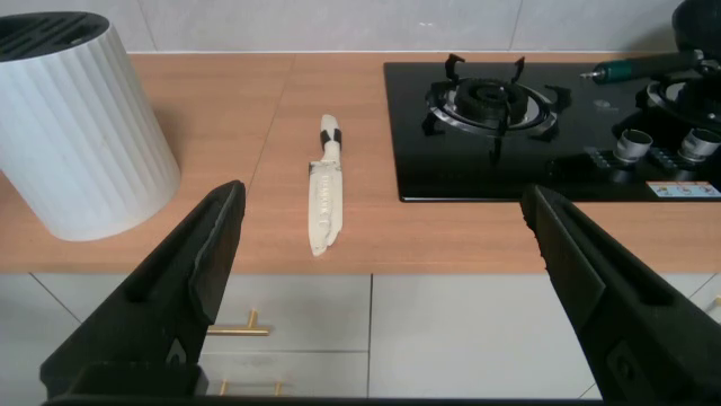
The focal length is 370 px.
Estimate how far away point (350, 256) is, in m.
0.403
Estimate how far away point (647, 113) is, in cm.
61.7
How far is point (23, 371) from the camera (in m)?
0.616
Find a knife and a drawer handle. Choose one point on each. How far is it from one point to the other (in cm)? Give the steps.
Knife: pixel (323, 169), depth ≈ 49.0 cm
Drawer handle: pixel (251, 331), depth ≈ 48.6 cm
Offset in the image plane ≈ 23.4 cm
Depth offset = 49.0 - 48.6 = 0.4 cm
Total distance = sqrt(offset in the image plane^2 + depth offset^2) = sqrt(23.4^2 + 0.4^2) = 23.4 cm
